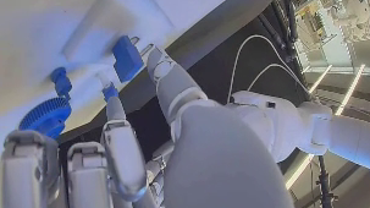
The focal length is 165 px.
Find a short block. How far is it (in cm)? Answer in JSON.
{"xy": [126, 58], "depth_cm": 12.6}
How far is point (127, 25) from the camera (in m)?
0.122
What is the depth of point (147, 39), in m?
0.168
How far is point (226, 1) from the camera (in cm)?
21.5
